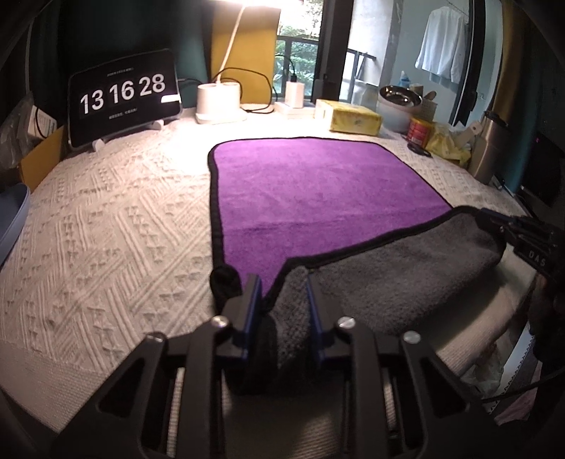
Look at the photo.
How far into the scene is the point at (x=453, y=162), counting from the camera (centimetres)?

37.3 centimetres.

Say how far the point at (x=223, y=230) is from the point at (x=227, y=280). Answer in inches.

1.9 inches.

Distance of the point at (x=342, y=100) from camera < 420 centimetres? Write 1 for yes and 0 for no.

1

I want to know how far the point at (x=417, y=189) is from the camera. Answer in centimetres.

24.8 centimetres.

